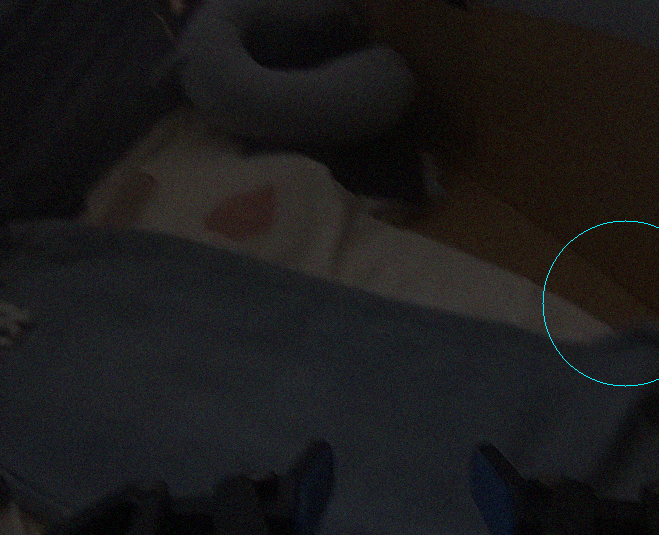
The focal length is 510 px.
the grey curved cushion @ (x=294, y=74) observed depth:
51.5 cm.
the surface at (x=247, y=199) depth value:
47.8 cm.
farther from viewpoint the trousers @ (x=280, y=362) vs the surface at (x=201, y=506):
The trousers @ (x=280, y=362).
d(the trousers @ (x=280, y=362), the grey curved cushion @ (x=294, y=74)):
31.1 cm.
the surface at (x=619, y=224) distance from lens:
39.9 cm.
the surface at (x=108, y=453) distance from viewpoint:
32.6 cm.
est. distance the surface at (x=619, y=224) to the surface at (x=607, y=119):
9.5 cm.
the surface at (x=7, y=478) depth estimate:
30.1 cm.
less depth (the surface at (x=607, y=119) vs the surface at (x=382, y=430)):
The surface at (x=382, y=430).
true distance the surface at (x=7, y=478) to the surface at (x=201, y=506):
32.5 cm.
